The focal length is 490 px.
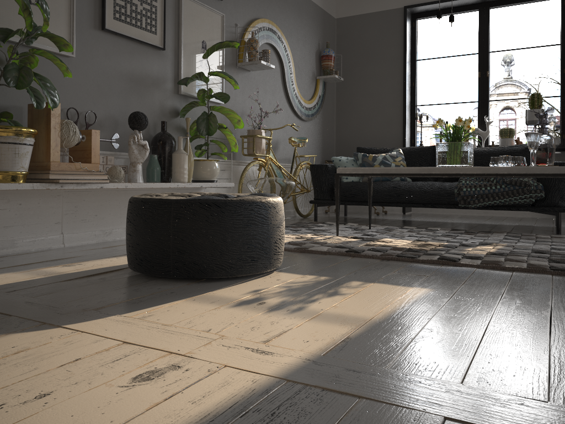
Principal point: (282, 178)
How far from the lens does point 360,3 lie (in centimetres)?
648

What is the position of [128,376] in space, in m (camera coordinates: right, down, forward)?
(-0.32, 0.42, 1.02)

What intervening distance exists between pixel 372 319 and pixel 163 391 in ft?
2.36

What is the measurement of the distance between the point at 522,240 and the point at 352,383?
2.79 m

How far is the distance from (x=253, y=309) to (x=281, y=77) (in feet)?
13.4

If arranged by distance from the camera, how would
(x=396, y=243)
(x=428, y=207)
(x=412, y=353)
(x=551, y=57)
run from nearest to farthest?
(x=412, y=353), (x=396, y=243), (x=428, y=207), (x=551, y=57)

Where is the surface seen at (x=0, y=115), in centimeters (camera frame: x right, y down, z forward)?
(-146, -33, 254)

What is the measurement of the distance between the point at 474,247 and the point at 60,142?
97.2 inches

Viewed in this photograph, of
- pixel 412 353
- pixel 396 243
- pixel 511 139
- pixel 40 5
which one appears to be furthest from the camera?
pixel 511 139

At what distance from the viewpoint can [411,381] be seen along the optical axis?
3.32ft

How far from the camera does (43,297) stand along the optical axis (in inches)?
66.6

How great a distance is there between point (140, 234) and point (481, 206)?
3119 mm

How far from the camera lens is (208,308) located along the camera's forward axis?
5.17 feet

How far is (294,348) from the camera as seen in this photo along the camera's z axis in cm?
121

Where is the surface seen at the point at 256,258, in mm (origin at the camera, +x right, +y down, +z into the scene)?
(-108, 333, 2048)

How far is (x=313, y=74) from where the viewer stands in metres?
6.04

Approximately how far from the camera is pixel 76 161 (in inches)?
114

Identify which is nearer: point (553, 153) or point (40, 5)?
point (40, 5)

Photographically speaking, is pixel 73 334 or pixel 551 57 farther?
pixel 551 57

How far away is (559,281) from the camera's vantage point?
206cm

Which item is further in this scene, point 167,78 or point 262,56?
point 262,56

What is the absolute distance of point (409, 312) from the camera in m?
1.54

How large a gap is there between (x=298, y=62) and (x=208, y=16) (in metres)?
1.72
